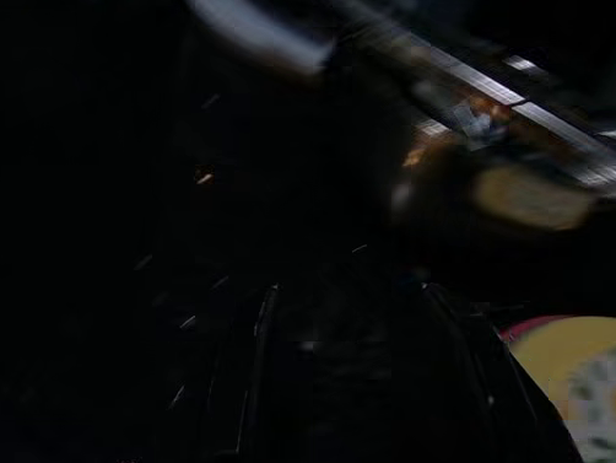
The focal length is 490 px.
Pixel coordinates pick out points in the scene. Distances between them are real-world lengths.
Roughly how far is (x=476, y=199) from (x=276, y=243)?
10.0cm

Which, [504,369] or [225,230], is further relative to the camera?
[225,230]

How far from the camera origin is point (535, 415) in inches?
2.70

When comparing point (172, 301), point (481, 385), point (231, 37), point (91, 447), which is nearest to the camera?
point (481, 385)

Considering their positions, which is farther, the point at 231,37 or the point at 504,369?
the point at 231,37

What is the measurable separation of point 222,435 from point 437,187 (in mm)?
193

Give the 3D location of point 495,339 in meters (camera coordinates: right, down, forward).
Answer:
(0.031, 0.018, 0.080)

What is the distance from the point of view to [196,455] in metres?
0.063

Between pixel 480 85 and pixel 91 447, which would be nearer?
pixel 91 447

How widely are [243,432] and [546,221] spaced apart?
22.2cm

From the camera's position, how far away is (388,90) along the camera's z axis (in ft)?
0.768

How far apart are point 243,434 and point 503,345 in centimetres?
4.4

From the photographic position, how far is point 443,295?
0.312 feet

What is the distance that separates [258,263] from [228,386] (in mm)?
150

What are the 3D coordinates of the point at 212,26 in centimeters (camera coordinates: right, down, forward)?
(-7.9, -16.9, 40.3)

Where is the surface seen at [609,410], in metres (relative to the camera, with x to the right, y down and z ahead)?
(0.130, 0.077, 0.202)

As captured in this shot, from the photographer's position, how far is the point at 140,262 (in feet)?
0.655

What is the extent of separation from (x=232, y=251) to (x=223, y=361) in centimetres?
14.8

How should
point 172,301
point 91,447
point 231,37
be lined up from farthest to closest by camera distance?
point 231,37
point 172,301
point 91,447

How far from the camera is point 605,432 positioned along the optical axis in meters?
0.194

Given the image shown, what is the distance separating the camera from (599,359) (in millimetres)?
222

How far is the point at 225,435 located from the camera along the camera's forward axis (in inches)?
2.55

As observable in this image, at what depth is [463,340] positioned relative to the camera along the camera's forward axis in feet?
0.263
